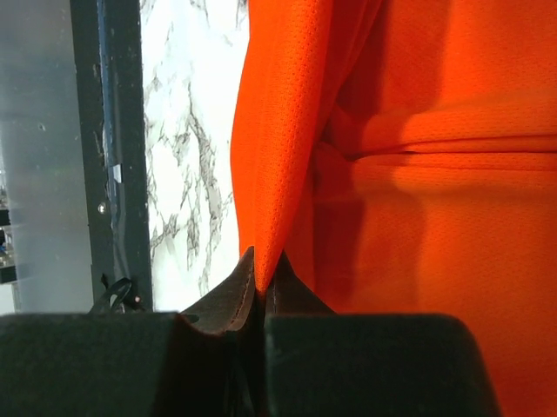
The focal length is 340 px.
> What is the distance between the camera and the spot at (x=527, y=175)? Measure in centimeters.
roughly 10.1 centimeters
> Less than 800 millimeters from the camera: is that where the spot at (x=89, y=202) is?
yes
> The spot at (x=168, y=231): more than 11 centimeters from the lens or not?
yes
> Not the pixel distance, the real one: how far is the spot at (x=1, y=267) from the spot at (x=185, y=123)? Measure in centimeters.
roughly 65.4 centimeters
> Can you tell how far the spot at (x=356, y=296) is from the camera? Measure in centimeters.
roughly 14.5 centimeters
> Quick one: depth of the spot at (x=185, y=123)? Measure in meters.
roughly 0.225 meters
